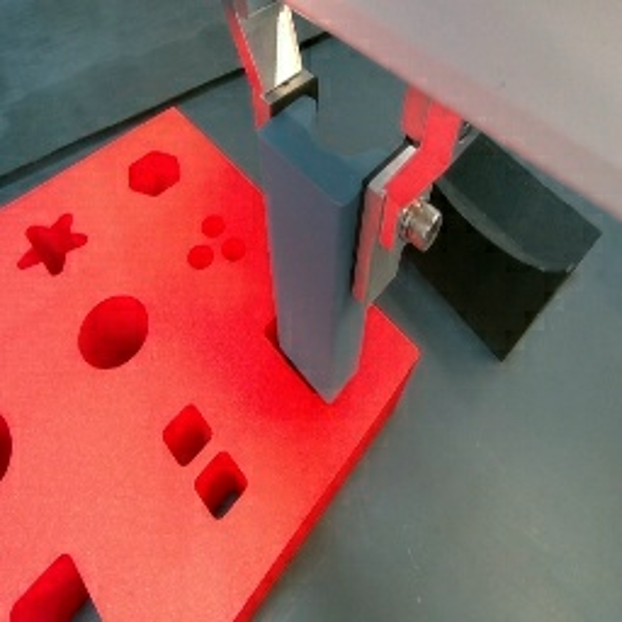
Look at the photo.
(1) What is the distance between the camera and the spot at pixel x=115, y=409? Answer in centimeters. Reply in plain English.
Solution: Looking through the camera, the spot at pixel x=115, y=409 is about 18.2 cm away.
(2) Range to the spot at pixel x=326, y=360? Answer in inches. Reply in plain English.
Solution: Relative to the camera, the spot at pixel x=326, y=360 sits at a depth of 6.3 in.
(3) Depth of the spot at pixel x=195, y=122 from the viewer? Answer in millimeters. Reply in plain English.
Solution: The z-distance from the camera to the spot at pixel x=195, y=122 is 363 mm.
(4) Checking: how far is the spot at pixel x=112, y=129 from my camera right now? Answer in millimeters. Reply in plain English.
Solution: From where the picture was taken, the spot at pixel x=112, y=129 is about 346 mm away.
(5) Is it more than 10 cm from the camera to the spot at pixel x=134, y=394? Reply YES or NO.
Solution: YES
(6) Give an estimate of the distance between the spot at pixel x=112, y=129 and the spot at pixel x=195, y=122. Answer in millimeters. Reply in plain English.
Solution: The segment joining the spot at pixel x=112, y=129 and the spot at pixel x=195, y=122 has a length of 74 mm.
